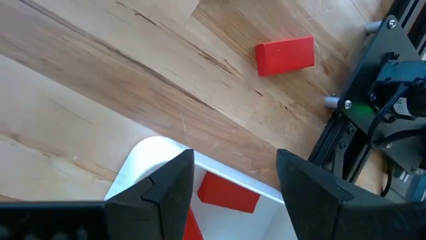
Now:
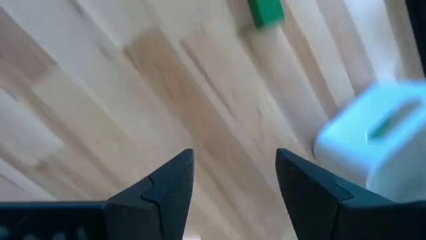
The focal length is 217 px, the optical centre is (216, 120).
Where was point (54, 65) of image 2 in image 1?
out of view
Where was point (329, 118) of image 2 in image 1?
out of view
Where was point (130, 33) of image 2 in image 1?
out of view
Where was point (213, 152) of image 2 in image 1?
out of view
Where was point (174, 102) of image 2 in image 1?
out of view
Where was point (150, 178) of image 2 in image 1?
on the gripper
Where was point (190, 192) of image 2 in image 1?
on the gripper
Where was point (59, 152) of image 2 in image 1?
out of view
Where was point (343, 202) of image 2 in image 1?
on the gripper
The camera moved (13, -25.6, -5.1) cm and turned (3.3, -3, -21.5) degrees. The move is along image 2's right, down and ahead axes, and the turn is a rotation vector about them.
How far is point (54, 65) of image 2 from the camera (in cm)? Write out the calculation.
Match in image 1: out of view, so can't triangulate
Depth ~ 17.1 cm
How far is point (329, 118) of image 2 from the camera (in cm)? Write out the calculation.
Match in image 1: out of view, so can't triangulate
Depth ~ 25.7 cm
